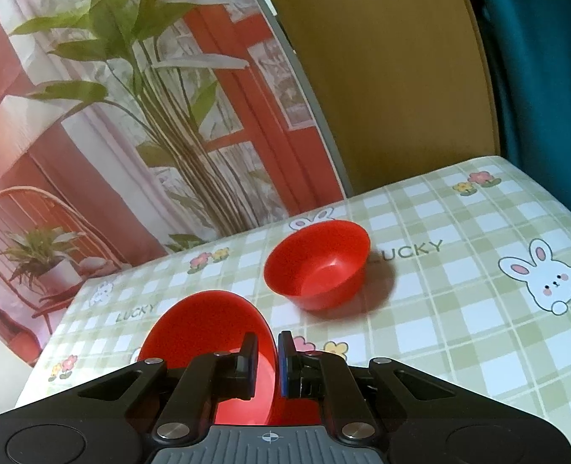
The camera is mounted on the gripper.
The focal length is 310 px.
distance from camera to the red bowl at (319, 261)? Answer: 38.1 centimetres
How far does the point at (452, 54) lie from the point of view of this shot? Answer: 39.2 centimetres
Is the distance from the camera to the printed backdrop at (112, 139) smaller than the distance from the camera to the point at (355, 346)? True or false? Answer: false
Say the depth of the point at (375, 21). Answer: 39.0 centimetres
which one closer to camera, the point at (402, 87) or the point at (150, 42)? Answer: the point at (150, 42)
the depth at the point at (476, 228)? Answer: 33.2 centimetres
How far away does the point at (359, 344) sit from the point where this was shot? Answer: 27.8 centimetres
